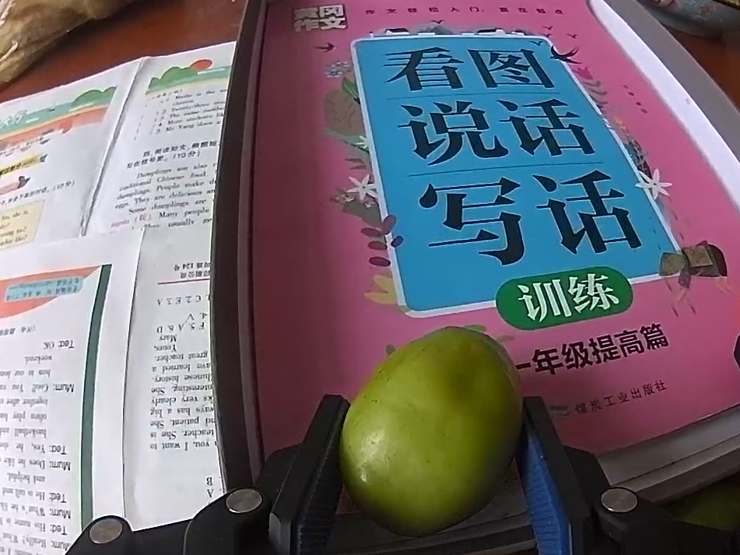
Q: With fake shallow focus locked on the nearest part of the scene, which of the green fruit at <429, 442> or the pink book would look crisper?
A: The green fruit.
Q: Does the green fruit at <429, 442> fall short of being as far from the camera as the pink book?
A: Yes.
Q: Which side of the pink book would you tap to send it away from the middle of the picture, right or left?
A: Left.
Q: In a NumPy image array indexed as img[row, col] with row 0 at the top, is the row index of the green fruit at <429, 442> larger than that of the pink book?
A: Yes.
Q: Hit the grey tray at <233, 220> sideways toward the farthest side edge of the frame. Which way is that, left or right?
A: Right.
